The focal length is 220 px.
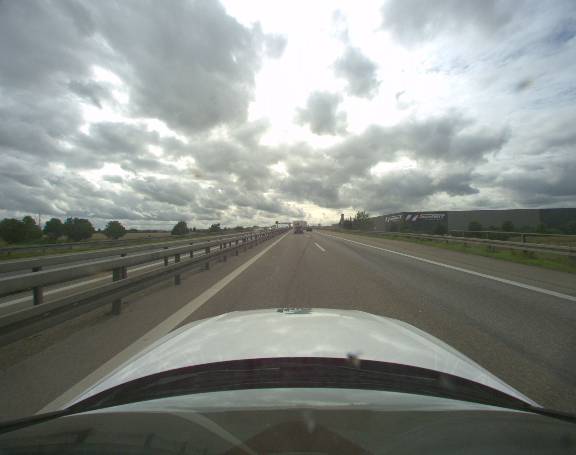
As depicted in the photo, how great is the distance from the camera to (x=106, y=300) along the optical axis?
3352 millimetres

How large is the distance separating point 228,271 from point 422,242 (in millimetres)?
16771

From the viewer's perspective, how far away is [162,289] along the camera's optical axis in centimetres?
538

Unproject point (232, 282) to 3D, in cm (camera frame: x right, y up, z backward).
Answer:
(-165, -153, -598)

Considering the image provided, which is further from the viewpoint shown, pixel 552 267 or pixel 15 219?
pixel 15 219

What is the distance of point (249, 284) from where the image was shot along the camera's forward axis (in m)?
5.73

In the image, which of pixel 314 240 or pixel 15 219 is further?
pixel 15 219

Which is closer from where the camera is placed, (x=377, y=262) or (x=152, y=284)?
(x=152, y=284)

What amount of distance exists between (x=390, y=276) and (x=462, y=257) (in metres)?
6.14

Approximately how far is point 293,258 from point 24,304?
7.97 m

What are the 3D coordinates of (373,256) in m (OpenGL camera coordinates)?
(3.93, -1.42, -10.32)

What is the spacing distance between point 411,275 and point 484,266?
3605 mm

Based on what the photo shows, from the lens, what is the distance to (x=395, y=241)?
20.1 m

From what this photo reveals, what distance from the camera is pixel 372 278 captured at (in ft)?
20.2

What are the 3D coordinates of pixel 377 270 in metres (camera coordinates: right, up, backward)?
(2.84, -1.47, -7.19)

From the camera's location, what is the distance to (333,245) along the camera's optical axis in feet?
55.4

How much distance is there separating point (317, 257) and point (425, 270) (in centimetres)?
456

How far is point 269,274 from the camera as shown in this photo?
271 inches

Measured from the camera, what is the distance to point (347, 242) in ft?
65.3

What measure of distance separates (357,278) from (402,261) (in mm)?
3865

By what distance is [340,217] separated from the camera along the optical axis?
57688 mm

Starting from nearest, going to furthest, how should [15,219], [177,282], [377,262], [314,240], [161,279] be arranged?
[161,279]
[177,282]
[377,262]
[314,240]
[15,219]

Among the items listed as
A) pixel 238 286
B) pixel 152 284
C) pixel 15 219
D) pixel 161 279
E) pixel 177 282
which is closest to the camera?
pixel 152 284
